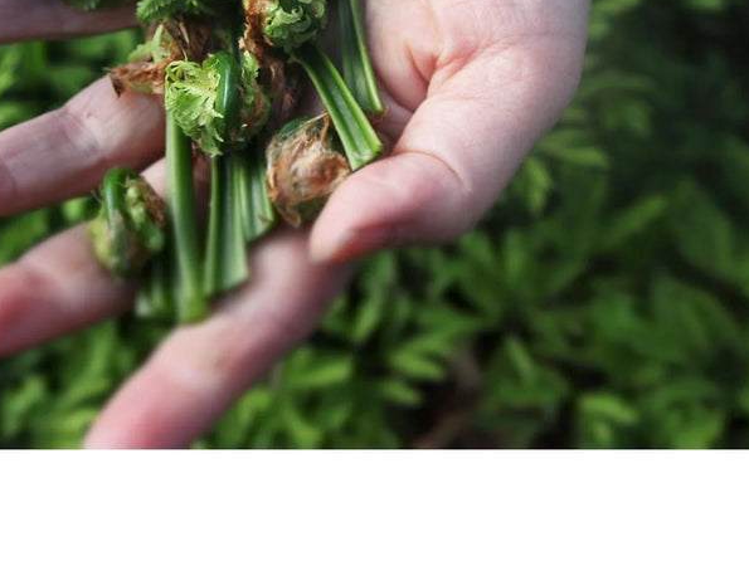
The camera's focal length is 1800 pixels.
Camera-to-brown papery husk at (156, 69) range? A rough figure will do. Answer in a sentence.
Its depth is about 38cm.

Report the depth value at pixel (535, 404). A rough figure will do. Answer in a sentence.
Its depth is about 43cm.

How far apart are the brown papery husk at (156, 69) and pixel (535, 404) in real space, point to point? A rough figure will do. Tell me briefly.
Somewhere around 13cm.

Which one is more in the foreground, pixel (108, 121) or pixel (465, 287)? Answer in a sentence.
The closer one is pixel (108, 121).

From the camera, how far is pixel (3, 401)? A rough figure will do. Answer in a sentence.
The camera is 43cm from pixel (3, 401).

